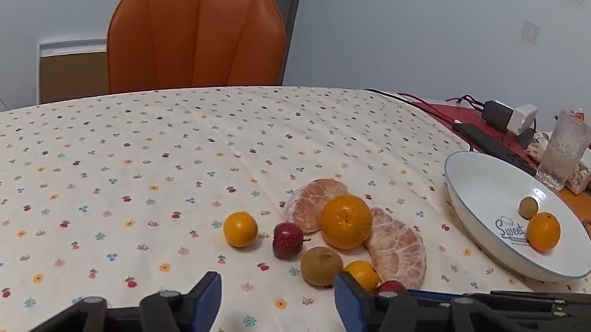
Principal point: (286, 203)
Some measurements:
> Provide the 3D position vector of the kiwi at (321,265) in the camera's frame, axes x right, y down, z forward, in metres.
(0.026, 0.043, 0.215)
